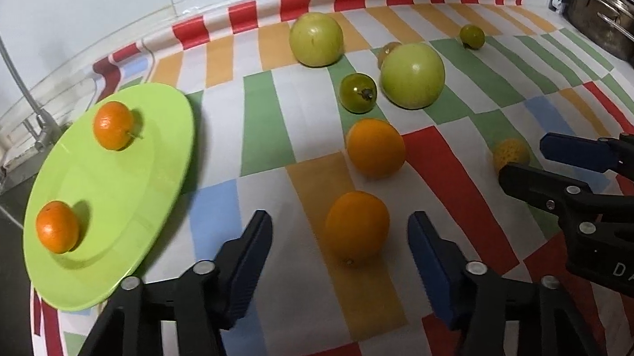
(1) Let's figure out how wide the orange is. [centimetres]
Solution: 3 centimeters
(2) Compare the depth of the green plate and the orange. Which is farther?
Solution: the green plate
